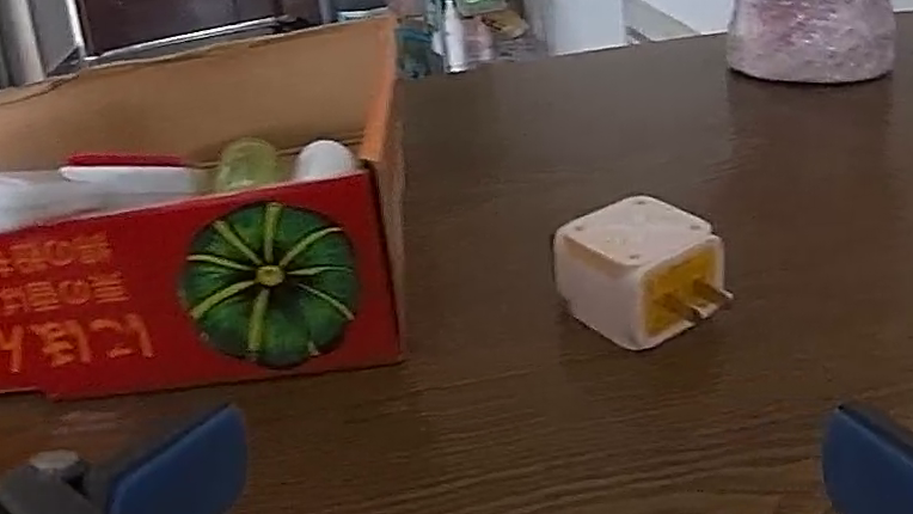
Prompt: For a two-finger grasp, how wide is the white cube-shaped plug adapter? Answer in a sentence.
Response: The white cube-shaped plug adapter has a width of 55 millimetres.

